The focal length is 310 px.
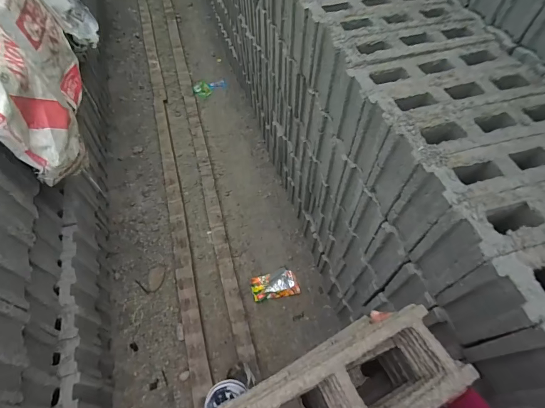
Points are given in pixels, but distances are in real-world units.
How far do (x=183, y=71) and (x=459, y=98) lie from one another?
6.949 ft

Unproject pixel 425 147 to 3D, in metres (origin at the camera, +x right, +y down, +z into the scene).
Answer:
(0.278, -0.103, 0.562)

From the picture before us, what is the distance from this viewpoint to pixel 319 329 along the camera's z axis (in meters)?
1.36

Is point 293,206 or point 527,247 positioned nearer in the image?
point 527,247

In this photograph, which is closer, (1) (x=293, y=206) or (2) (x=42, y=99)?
(2) (x=42, y=99)

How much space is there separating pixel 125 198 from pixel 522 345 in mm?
1756

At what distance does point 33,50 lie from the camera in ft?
3.17

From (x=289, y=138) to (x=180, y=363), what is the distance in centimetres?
105.4

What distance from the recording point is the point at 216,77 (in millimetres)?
2303

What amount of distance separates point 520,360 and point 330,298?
97.5cm

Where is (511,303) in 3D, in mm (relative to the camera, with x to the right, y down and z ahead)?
(336, 140, 435)

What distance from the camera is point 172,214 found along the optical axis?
1605mm

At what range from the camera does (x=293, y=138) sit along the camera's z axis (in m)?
1.32

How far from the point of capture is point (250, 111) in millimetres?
2026

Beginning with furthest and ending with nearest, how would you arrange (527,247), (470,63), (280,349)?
(280,349), (470,63), (527,247)

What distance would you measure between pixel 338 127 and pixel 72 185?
1.05 metres

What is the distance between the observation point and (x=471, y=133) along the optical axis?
0.58 m

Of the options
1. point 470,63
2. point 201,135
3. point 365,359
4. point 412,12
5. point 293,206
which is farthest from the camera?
point 201,135

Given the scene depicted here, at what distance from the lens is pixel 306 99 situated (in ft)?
3.35

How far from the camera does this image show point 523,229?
0.48 metres

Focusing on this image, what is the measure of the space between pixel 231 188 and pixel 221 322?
0.72m

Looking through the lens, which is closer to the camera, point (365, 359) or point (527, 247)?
point (365, 359)

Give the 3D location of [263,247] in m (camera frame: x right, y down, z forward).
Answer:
(-0.043, 0.222, 1.567)
